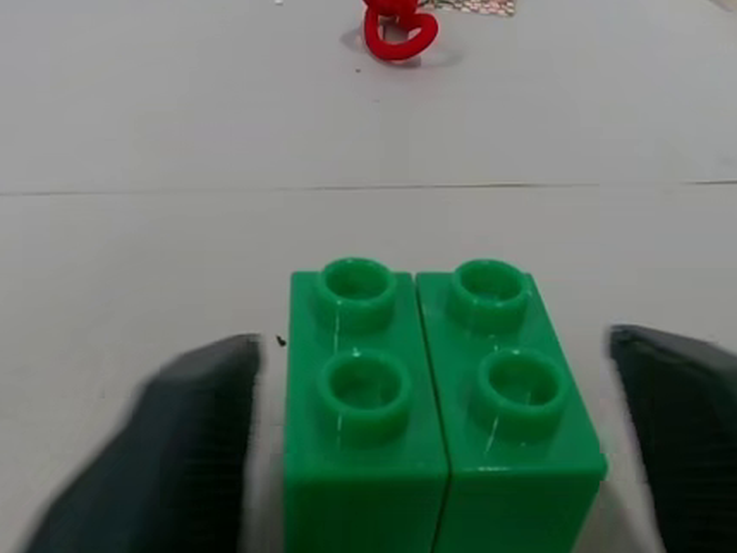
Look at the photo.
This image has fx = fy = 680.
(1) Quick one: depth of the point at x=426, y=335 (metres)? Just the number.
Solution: 0.086
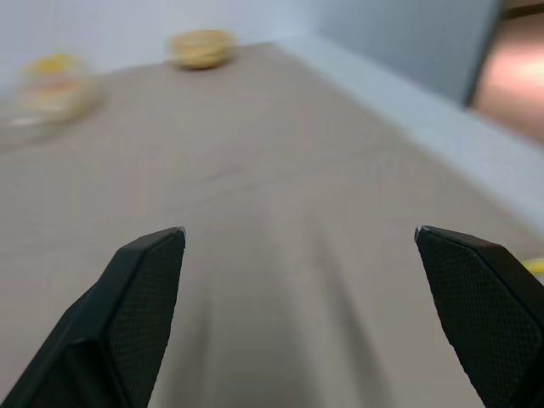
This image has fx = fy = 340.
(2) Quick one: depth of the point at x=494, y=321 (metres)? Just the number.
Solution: 0.068
